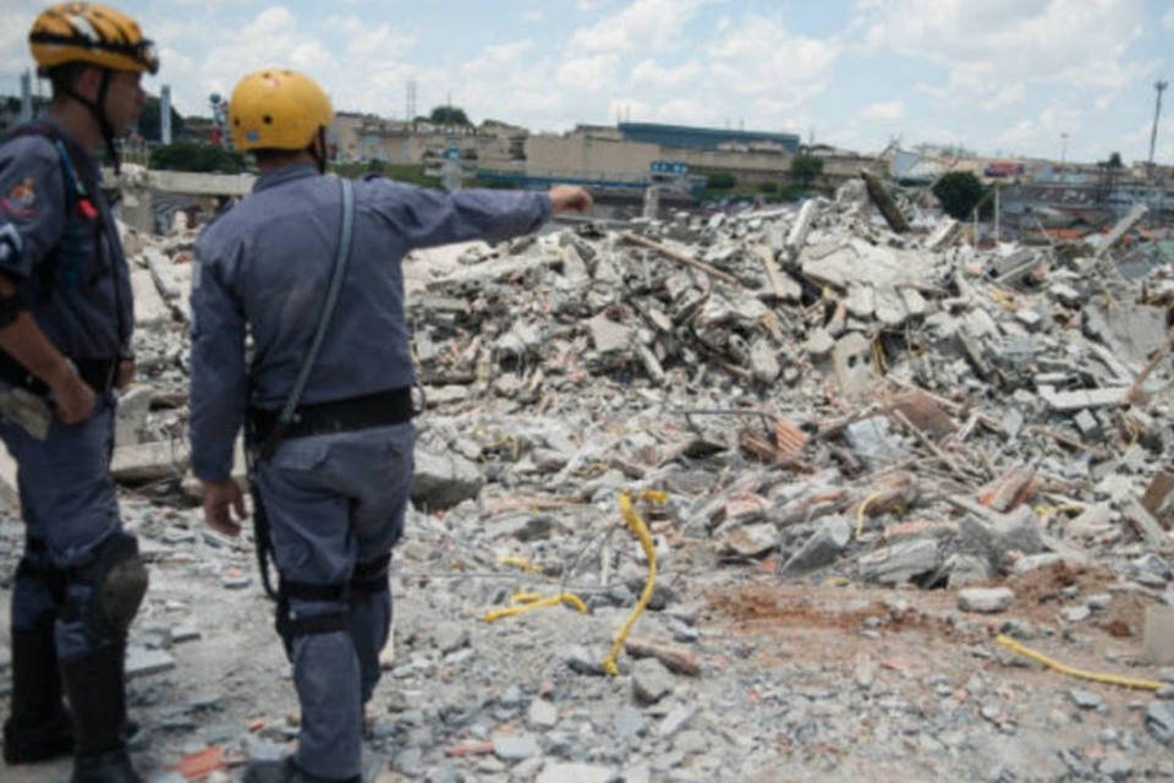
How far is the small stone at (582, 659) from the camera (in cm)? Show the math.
Edge pixels: (565, 662), (605, 670)
Physical span ≈ 15.5 cm
Span in the image = sqrt((605 - 565)^2 + (670 - 662)^2) = 41 px
Focal length ≈ 990 px
Depth = focal length * physical span / span in the image = 990 * 15.5 / 41 = 374.3 cm
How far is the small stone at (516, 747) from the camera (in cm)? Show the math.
Edge pixels: (493, 749), (539, 747)
Physical span ≈ 15.0 cm
Span in the image = sqrt((539 - 493)^2 + (749 - 747)^2) = 46 px
Depth = focal length * physical span / span in the image = 990 * 15.0 / 46 = 322.8 cm
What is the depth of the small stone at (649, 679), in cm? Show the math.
Edge pixels: (649, 658), (649, 705)
Physical span ≈ 16.7 cm
Span in the image = 705 - 658 = 47 px
Depth = focal length * physical span / span in the image = 990 * 16.7 / 47 = 351.8 cm
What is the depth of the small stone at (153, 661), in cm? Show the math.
Edge pixels: (125, 667), (174, 659)
Physical span ≈ 17.4 cm
Span in the image = sqrt((174 - 125)^2 + (667 - 659)^2) = 50 px
Depth = focal length * physical span / span in the image = 990 * 17.4 / 50 = 344.5 cm
